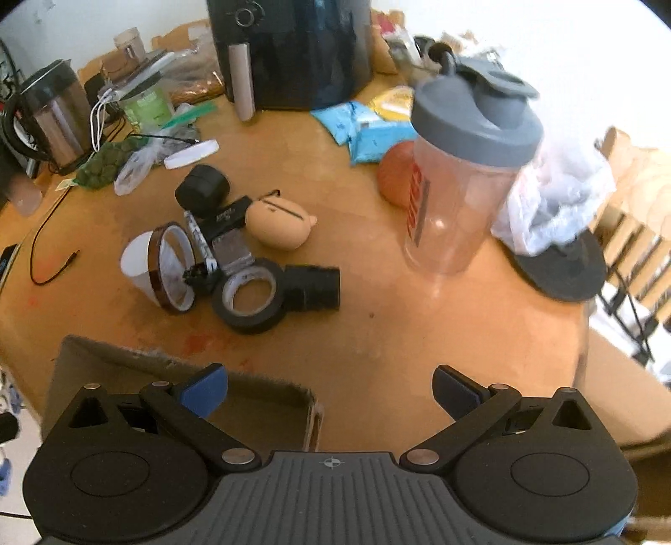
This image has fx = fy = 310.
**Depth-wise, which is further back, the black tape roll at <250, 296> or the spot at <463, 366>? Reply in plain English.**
Comparing how far the black tape roll at <250, 296> and the spot at <463, 366> are from the camera, the farther is the black tape roll at <250, 296>.

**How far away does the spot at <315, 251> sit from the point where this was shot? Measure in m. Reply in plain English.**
The distance between the lens and the spot at <315, 251> is 0.324 metres.

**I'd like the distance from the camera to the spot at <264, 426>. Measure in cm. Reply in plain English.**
The depth of the spot at <264, 426> is 23.4 centimetres.

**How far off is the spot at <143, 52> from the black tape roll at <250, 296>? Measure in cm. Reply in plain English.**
The segment joining the black tape roll at <250, 296> and the spot at <143, 52> has a length of 53.8 centimetres.

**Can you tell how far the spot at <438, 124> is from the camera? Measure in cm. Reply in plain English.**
The distance between the lens and the spot at <438, 124> is 15.7 centimetres.

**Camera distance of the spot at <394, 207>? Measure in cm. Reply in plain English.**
The range from the camera to the spot at <394, 207> is 34.8 centimetres.

